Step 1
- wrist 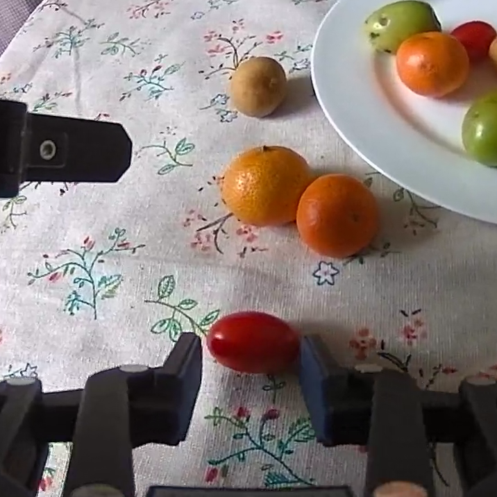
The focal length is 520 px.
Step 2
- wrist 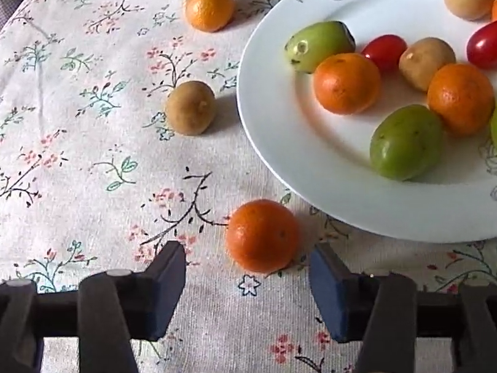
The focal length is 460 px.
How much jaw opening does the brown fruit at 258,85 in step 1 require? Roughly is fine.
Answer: From the image, the width of the brown fruit at 258,85 in step 1 is estimated at 3 cm.
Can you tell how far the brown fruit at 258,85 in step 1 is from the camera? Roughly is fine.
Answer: The image puts the brown fruit at 258,85 in step 1 at a depth of 23 cm.
